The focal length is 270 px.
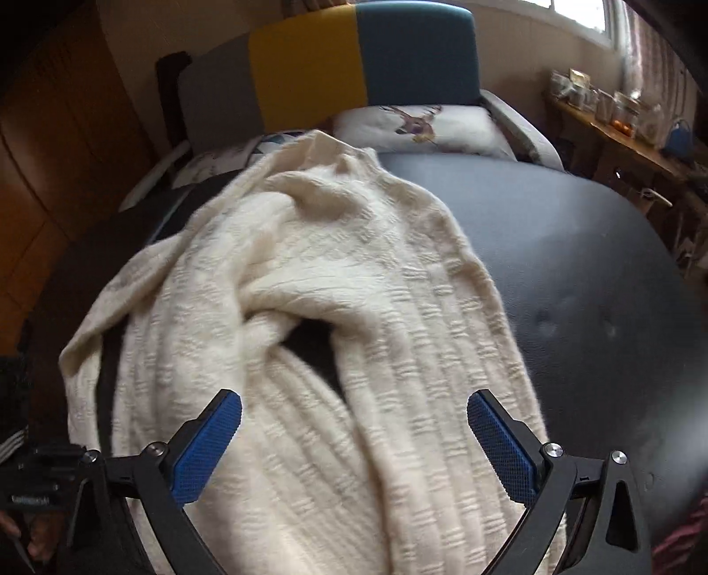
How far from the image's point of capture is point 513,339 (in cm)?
18.3

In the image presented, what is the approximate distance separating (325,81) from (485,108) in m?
0.52

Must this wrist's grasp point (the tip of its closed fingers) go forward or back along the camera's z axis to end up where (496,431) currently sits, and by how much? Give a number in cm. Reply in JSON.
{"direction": "back", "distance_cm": 4.8}

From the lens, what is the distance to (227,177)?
444 mm

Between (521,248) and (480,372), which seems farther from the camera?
(521,248)

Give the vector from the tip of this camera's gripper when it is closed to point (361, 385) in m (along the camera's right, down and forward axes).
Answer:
(0.005, 0.016, 0.046)

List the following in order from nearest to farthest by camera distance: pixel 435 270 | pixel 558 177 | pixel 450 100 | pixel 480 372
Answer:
1. pixel 480 372
2. pixel 435 270
3. pixel 558 177
4. pixel 450 100

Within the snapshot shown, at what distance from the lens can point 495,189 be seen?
0.30m

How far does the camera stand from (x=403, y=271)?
22.0cm

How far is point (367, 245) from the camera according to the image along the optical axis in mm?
233

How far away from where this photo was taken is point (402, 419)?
6.36 inches

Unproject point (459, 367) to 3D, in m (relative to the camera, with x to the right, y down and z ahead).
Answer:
(0.074, 0.043, 0.176)

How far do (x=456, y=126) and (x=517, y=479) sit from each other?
0.76 metres

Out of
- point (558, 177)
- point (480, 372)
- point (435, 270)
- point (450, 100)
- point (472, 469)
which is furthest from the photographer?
point (450, 100)

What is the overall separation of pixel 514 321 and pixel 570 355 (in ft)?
0.20

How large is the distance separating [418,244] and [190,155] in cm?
116.1

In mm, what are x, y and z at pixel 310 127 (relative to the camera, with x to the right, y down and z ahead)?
(-146, -622, 782)

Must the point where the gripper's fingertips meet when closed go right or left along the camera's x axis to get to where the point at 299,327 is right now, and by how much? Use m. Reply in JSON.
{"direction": "left", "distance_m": 0.043}

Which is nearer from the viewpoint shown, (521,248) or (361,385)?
(361,385)

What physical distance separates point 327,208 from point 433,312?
0.478ft

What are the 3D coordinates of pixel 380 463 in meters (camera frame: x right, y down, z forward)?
(0.017, 0.094, 0.143)

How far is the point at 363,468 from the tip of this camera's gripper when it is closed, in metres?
0.07

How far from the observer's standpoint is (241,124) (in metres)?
0.78

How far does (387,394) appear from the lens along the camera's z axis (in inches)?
6.72

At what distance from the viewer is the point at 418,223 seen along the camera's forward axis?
0.25 meters

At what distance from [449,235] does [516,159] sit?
22.19 inches

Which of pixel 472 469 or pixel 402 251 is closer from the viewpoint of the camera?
pixel 472 469
